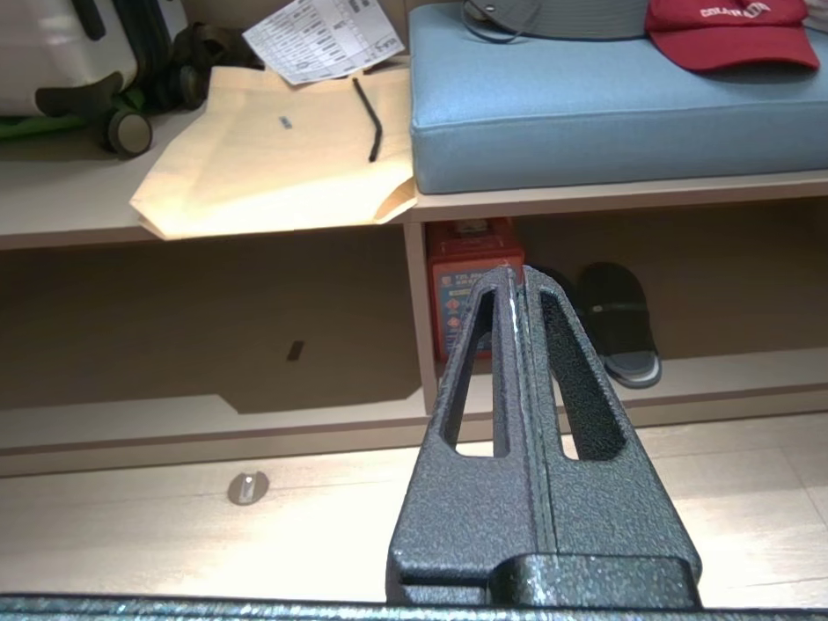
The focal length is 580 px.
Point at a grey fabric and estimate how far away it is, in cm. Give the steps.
Location: (554, 12)
Edge pixels: (481, 13), (645, 13)
Span in the image = 645 - 481 = 164 px
Actual span ≈ 20.4 cm
Depth = focal length · actual span / span in the image = 580 · 20.4 / 164 = 72.1 cm
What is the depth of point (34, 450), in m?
0.829
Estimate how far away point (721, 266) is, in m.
1.068
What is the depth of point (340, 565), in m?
0.753
